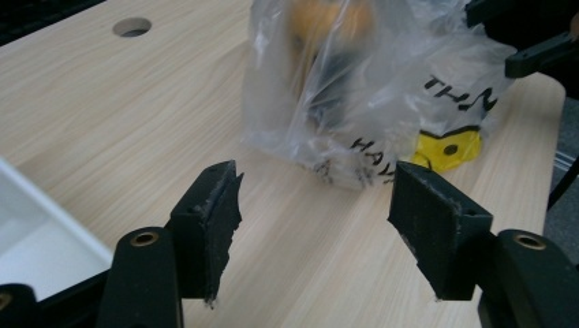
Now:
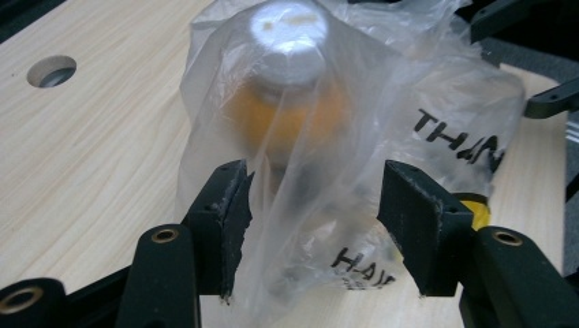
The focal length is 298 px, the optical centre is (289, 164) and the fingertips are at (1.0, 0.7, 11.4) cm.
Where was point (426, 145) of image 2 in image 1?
[433, 100]
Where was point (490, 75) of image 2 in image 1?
[491, 48]
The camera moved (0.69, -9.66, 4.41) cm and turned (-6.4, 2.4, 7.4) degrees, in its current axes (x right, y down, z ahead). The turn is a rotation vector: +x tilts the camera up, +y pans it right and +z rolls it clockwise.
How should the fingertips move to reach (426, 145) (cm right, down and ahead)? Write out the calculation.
Match in image 1: (433, 100)
Lens distortion: small
Without the rotation = (433, 100) rotated by (6.4, -2.4, -7.4) degrees = (411, 48)
Parallax in y = 48 - 145 = -97 px
Pixels from centre = 48 - 164 = -116 px
Depth = (focal length × move down - pixels from centre × move ahead) / parallax = (298 × (-9.66) - (-116) × 4.41) / (-97) = (-2878.68 - (-511.56)) / (-97) = -2367.12 / (-97) = 24.4 cm
Right of the camera = (x - centre x) × depth / focal length = (426 - 289) × 24.4 / 298 = 11.2 cm
Down from the camera = (y - centre y) × depth / focal length = (145 - 164) × 24.4 / 298 = -1.6 cm
From the fingertips = (right, down, depth) - fingertips = (11.2, -1.6, 24.4) - (1.0, 0.7, 11.4) = (10.2, -2.3, 13.0) cm
Between the fingers? no
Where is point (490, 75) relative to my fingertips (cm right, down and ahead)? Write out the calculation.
Match in image 1: (491, 48)
Lens distortion: small
Without the rotation = (491, 48) rotated by (6.4, -2.4, -7.4) degrees = (465, -14)
Parallax in y = -14 - 75 = -89 px
Pixels from centre = -14 - 164 = -178 px
Depth = (focal length × move down - pixels from centre × move ahead) / parallax = (298 × (-9.66) - (-178) × 4.41) / (-89) = (-2878.68 - (-784.98)) / (-89) = -2093.7 / (-89) = 23.5 cm
Right of the camera ≈ 16.0 cm
Down from the camera ≈ -7.1 cm
From the fingertips = (right, down, depth) - fingertips = (16.0, -7.1, 23.5) - (1.0, 0.7, 11.4) = (15.0, -7.8, 12.1) cm
Between the fingers? no
